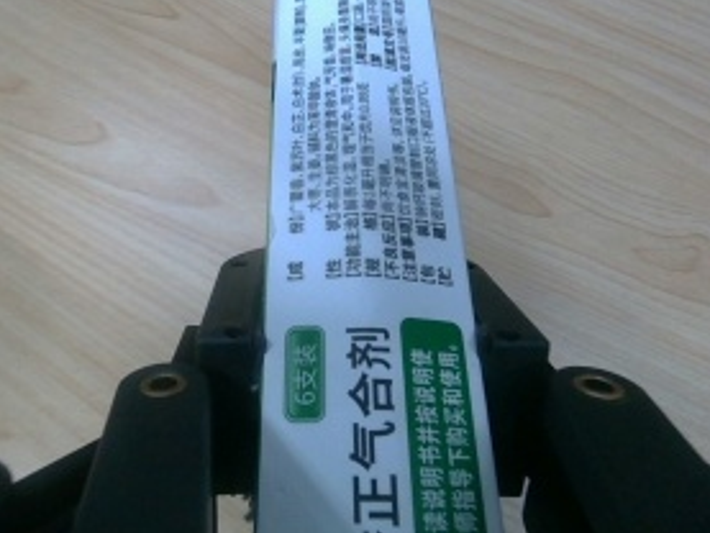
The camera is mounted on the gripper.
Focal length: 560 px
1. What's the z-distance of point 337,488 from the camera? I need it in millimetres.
around 52 millimeters
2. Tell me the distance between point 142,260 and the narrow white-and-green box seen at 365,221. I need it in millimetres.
around 126 millimeters
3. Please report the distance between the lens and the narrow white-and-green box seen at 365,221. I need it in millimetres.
around 64 millimeters
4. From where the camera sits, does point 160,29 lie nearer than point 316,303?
no
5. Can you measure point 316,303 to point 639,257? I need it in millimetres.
around 163 millimeters
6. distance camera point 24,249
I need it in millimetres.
around 167 millimeters
